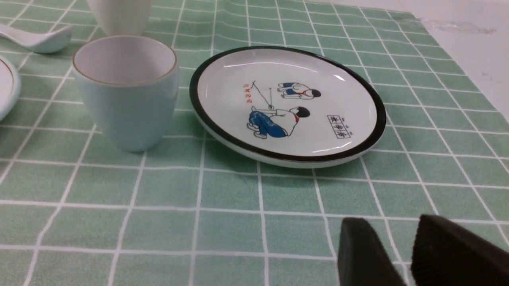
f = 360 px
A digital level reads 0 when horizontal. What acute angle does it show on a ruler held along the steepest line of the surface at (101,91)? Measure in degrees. 87°
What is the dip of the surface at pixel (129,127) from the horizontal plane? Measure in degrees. 77°
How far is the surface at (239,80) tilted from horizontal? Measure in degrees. 11°
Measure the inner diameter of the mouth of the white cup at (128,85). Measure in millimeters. 68 mm
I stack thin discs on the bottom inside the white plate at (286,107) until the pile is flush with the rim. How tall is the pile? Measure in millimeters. 18 mm
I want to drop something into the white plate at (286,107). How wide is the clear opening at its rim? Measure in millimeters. 179 mm
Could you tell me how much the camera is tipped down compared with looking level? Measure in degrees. 42°
